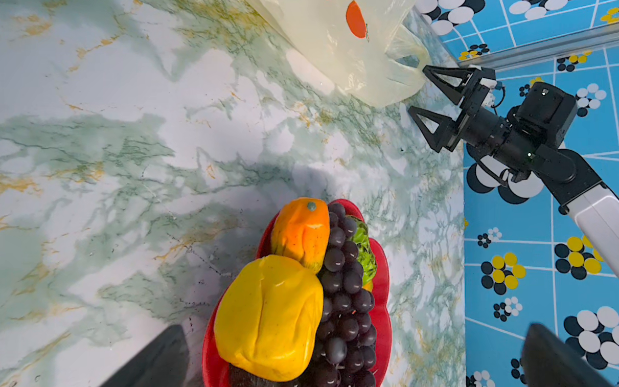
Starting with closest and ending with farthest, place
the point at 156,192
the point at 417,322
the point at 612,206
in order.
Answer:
the point at 156,192
the point at 612,206
the point at 417,322

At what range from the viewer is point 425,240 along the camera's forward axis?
63.5 cm

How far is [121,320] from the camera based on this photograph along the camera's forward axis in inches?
10.63

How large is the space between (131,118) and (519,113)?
0.490 metres

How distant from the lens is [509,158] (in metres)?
0.472

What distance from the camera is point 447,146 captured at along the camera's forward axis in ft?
1.733

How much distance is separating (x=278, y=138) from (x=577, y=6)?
0.696m

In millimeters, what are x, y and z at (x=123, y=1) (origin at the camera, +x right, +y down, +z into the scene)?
(-137, -135, 261)

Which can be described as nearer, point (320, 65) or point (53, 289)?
point (53, 289)

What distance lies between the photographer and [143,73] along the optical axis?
273 millimetres

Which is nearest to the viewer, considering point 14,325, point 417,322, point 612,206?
point 14,325

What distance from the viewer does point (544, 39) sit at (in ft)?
2.356

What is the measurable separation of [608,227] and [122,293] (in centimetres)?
50.8

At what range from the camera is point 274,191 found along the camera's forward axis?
1.205ft

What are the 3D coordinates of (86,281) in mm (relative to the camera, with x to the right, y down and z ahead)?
(-142, 50, 254)

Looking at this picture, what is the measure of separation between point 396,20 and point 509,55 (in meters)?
0.494

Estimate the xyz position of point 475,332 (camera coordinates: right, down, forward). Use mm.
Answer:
(391, 297, 802)

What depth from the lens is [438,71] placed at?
0.485m

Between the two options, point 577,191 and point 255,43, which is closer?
point 255,43

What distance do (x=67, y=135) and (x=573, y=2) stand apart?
2.772ft

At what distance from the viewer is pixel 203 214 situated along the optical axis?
0.312 m

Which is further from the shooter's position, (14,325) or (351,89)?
(351,89)

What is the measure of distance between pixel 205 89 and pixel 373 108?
0.280m
